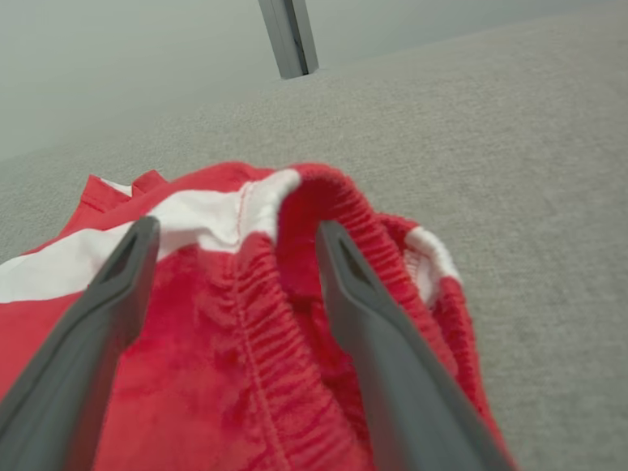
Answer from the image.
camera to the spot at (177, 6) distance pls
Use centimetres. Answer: 54.6 cm
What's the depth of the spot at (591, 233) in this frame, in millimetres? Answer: 164 mm
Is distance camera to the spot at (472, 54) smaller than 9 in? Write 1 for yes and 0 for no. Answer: 0
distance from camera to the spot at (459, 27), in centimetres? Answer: 58.0 cm
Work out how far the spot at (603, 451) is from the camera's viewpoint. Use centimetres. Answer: 11.9 cm
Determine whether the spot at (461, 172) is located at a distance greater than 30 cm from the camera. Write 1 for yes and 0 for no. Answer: 0
